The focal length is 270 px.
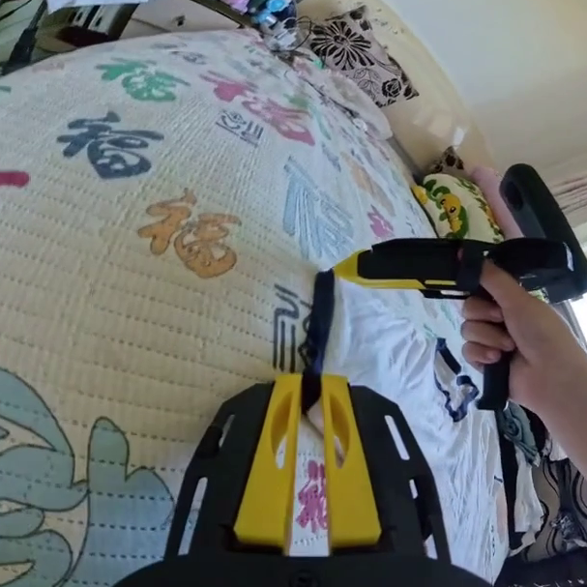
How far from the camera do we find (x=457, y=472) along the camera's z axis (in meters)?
0.255

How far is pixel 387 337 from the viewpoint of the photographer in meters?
0.260

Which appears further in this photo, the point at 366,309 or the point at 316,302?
the point at 366,309

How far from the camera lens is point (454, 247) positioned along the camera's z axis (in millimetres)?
155

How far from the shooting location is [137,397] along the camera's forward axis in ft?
0.309

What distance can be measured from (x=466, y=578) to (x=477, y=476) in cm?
43.6

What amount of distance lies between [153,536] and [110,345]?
0.257 ft

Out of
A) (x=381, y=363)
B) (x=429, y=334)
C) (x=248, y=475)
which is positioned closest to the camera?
(x=248, y=475)

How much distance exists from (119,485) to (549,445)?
1037 millimetres

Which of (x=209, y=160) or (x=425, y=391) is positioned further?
(x=425, y=391)

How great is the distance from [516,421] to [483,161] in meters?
1.674

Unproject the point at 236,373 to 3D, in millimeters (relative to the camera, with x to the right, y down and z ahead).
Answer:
(-29, 39, 130)

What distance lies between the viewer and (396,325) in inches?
11.16

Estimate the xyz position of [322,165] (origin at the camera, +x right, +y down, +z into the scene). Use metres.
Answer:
(0.038, -0.186, 0.380)

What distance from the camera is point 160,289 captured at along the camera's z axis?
0.126 m

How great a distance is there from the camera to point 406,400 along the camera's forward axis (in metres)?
0.237

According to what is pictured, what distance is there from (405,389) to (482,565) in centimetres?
36.6

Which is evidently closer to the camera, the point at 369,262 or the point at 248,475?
the point at 248,475

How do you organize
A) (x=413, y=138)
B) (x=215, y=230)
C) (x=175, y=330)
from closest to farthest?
(x=175, y=330), (x=215, y=230), (x=413, y=138)

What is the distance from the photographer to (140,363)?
10.3 centimetres

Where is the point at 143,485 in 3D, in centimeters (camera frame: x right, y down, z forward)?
(-6.0, 6.8, 7.6)

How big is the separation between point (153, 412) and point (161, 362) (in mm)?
22

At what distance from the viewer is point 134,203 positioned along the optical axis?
14.2cm
